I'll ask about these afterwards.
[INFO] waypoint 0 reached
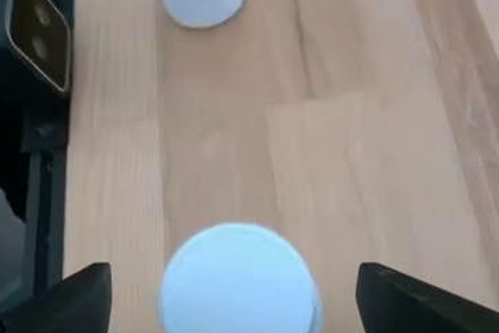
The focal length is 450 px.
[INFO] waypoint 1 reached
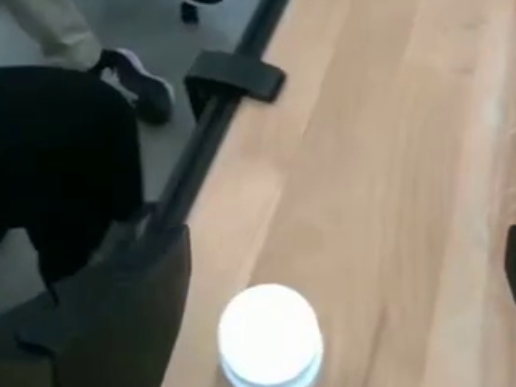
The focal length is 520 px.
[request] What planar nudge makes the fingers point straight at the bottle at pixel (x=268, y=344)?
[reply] Roughly 20 millimeters to the left and 68 millimeters down.
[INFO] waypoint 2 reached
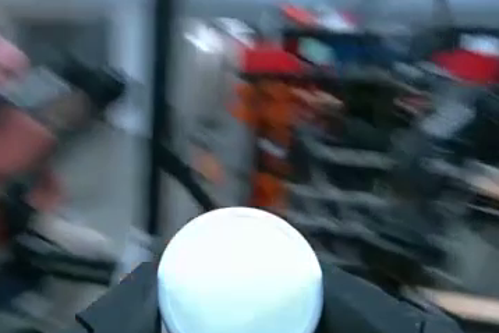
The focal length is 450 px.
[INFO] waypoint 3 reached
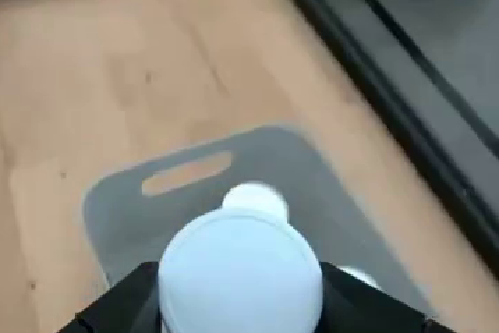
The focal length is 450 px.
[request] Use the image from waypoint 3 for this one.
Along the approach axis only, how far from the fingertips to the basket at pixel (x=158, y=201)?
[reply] 151 millimeters along the approach axis.
